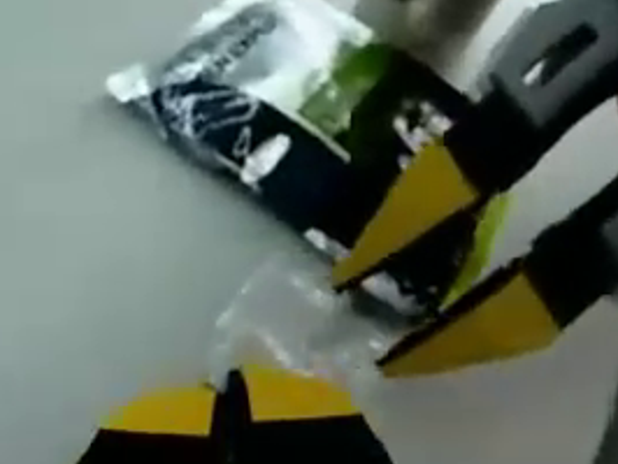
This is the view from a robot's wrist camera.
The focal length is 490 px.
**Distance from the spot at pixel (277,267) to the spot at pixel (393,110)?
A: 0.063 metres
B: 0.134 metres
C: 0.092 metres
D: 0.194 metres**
C

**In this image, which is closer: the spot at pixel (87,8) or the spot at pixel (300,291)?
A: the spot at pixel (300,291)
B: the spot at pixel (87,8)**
A

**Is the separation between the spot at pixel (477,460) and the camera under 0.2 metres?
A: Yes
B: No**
A

